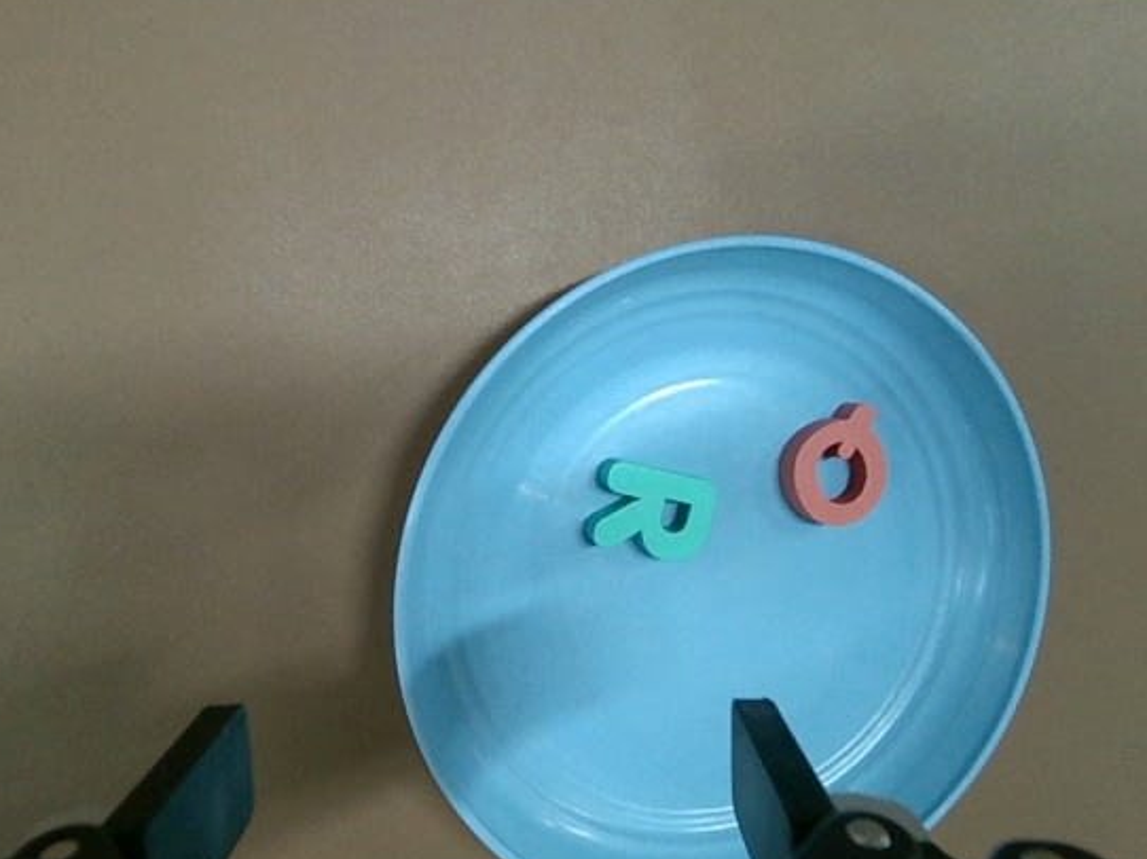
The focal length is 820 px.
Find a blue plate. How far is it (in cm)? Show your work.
Position in the image: (572, 669)
Opposite edges: (404, 696), (1031, 440)
Size in pixels = sqrt((1031 - 404)^2 + (696 - 440)^2) = 677 px
Physical size ≈ 19.6 cm
Distance = focal length * physical size / size in pixels = 820 * 19.6 / 677 = 23.7 cm
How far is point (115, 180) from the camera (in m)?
0.210
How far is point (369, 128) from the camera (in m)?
0.223
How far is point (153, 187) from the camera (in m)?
0.212
